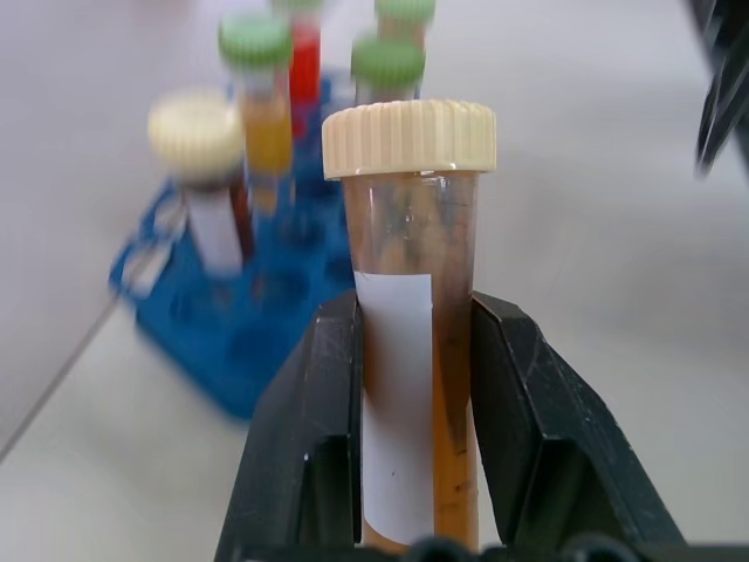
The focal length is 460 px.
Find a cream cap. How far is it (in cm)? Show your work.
Position in the image: (419, 135)
Edge pixels: (322, 142), (495, 134)
Apparent span = √((495 − 322)² + (142 − 134)²) = 173 px
Physical span ≈ 3.2 cm
Distance from the camera = focal length × physical span ÷ apparent span = 460 × 3.2 ÷ 173 = 8.5 cm
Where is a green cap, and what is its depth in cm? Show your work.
Position in the image: (253, 41)
Edge pixels: (219, 40), (291, 40)
Apparent span = 291 − 219 = 72 px
Physical span ≈ 3.5 cm
Distance from the camera = focal length × physical span ÷ apparent span = 460 × 3.5 ÷ 72 = 22.4 cm
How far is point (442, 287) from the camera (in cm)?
8.4
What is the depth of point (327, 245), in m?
0.251
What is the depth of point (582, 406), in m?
0.064
